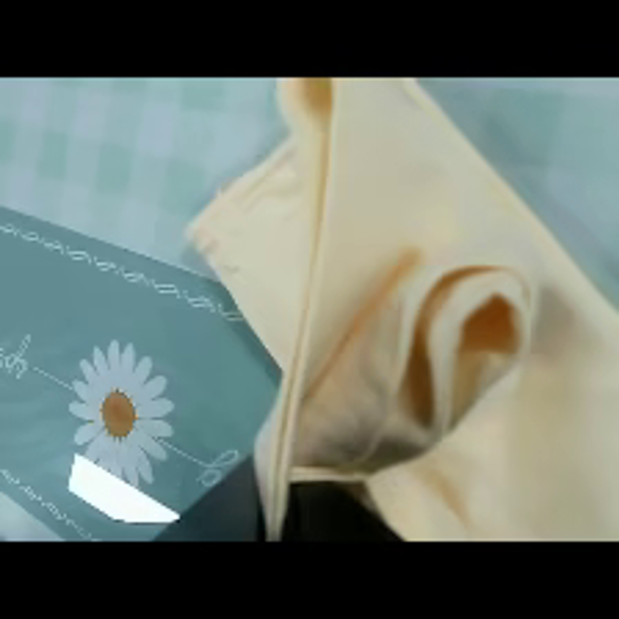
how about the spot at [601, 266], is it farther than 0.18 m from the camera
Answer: Yep
